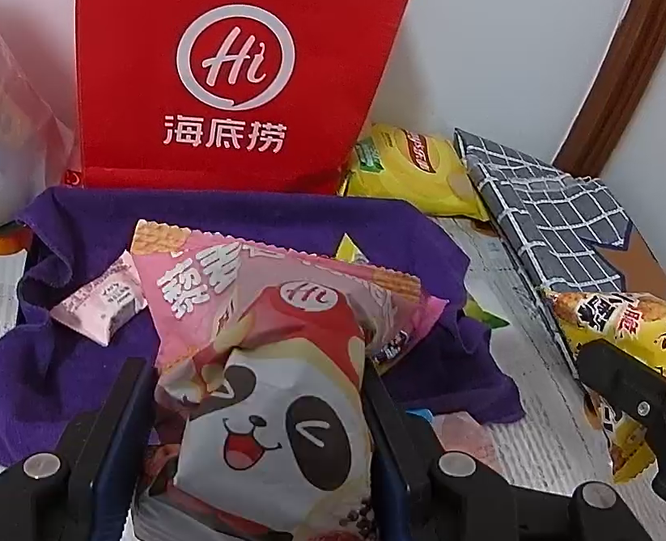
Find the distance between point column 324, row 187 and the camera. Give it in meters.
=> 0.436m
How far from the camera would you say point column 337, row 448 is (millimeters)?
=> 82mm
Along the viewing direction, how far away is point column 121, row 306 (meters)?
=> 0.313m
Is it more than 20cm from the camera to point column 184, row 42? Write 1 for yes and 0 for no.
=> 1
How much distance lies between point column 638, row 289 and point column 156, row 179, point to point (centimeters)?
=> 55.0cm
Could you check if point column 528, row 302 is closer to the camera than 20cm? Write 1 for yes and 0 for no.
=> 0
